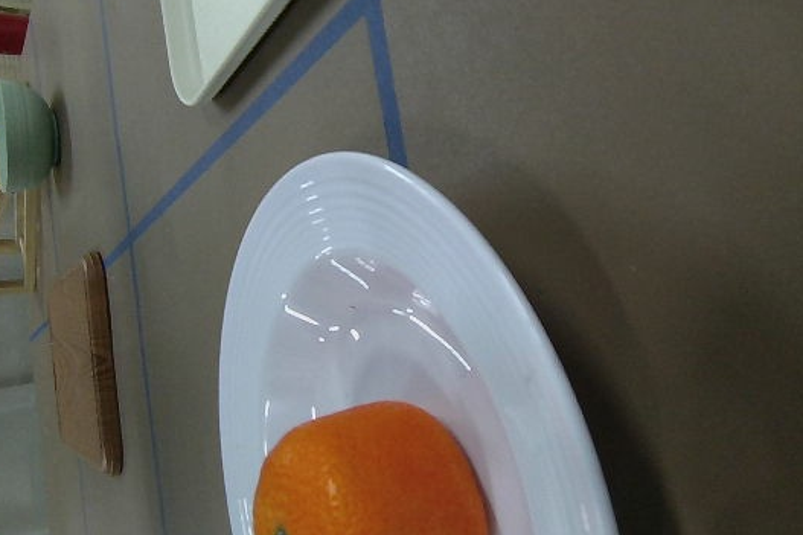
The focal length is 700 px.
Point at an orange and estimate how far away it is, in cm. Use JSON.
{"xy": [374, 531], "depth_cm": 17.8}
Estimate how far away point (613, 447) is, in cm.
17.6
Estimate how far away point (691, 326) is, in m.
0.155
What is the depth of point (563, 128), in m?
0.181
